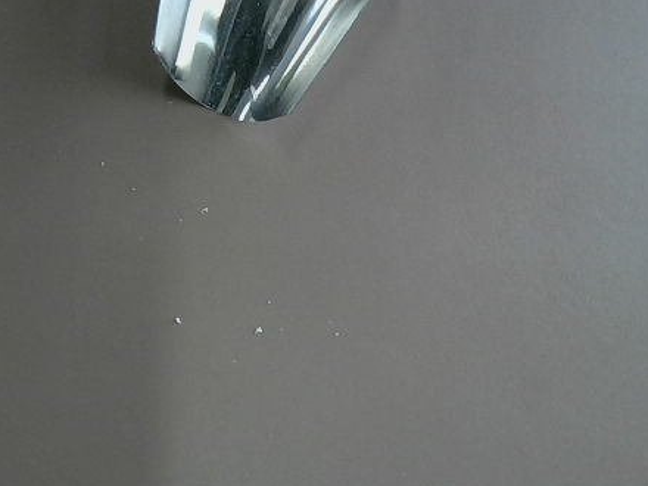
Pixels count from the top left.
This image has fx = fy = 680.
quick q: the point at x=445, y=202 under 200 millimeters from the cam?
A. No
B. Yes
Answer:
A
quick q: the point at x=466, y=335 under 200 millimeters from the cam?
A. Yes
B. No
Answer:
B
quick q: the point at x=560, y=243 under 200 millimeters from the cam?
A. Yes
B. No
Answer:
B
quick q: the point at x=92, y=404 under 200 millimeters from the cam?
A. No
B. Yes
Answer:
A
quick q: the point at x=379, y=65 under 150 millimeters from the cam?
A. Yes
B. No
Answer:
B
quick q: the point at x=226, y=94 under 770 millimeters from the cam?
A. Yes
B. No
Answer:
A
